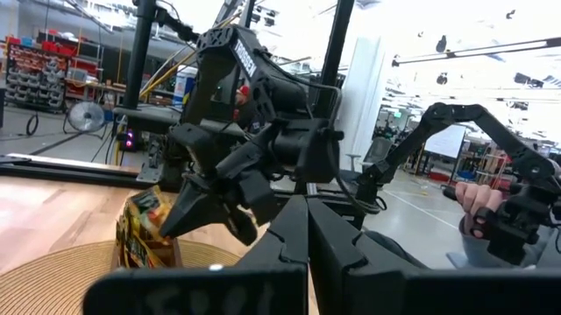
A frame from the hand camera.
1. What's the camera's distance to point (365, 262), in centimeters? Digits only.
6.1
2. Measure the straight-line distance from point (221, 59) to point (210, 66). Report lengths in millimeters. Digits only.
28
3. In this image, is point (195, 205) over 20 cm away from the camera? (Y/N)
Y
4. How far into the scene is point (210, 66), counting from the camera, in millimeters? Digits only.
550
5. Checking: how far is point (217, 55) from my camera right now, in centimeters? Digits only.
53.3
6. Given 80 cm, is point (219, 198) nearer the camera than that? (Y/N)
Y
